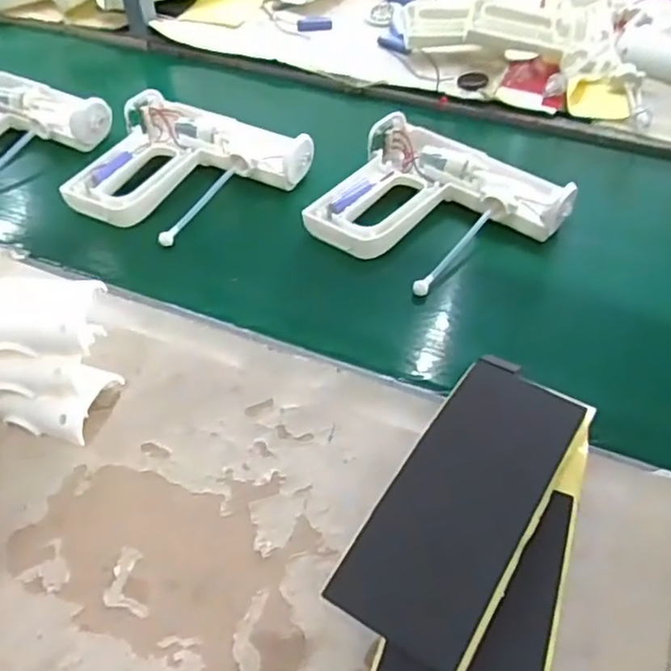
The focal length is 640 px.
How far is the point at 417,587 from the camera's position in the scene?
15.53 inches

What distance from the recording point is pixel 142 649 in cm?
40.0

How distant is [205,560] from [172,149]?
1.495 feet

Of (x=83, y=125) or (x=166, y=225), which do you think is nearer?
(x=166, y=225)

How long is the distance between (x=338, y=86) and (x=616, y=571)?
648mm

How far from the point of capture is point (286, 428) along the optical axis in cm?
48.6

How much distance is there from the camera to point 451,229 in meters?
0.626

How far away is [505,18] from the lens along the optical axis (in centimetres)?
77.6

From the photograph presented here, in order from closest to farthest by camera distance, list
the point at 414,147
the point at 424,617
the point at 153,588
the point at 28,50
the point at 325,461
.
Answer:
the point at 424,617, the point at 153,588, the point at 325,461, the point at 414,147, the point at 28,50

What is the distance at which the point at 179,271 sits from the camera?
2.012ft

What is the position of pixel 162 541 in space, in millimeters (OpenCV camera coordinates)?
(-120, 143, 441)

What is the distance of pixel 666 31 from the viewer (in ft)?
2.661

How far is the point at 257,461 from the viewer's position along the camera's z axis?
1.551 feet

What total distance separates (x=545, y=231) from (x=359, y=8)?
0.495 meters

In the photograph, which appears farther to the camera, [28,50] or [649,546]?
[28,50]

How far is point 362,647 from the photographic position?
0.394 meters

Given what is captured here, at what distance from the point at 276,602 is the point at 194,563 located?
6.3 cm

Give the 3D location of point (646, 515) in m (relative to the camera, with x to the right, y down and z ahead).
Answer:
(0.214, 0.124, 0.438)

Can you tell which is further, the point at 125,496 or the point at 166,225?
the point at 166,225

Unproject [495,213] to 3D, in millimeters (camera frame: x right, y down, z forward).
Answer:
(158, -120, 627)

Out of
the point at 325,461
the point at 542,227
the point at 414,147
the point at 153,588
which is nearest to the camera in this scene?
the point at 153,588

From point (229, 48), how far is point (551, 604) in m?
0.773

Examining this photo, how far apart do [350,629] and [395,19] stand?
30.61 inches
